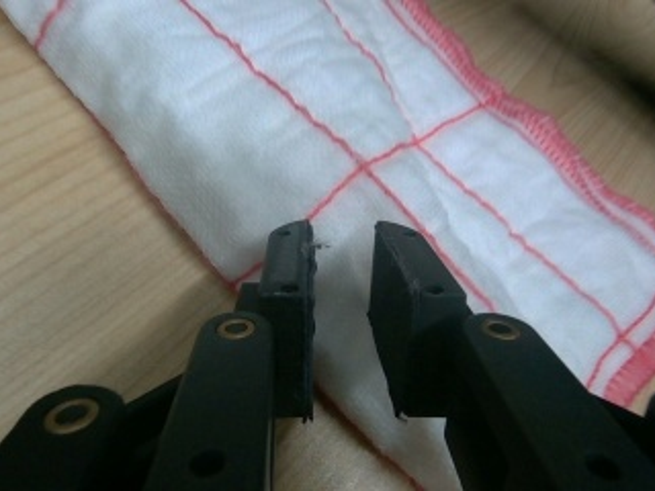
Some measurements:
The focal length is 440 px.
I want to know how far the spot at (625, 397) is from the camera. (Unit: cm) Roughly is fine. 15
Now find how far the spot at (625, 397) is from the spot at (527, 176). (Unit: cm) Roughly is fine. 8
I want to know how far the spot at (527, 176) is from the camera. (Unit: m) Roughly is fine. 0.17
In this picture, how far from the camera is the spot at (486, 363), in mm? 64
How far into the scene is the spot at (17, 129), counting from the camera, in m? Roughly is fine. 0.11
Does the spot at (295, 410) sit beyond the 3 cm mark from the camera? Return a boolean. True
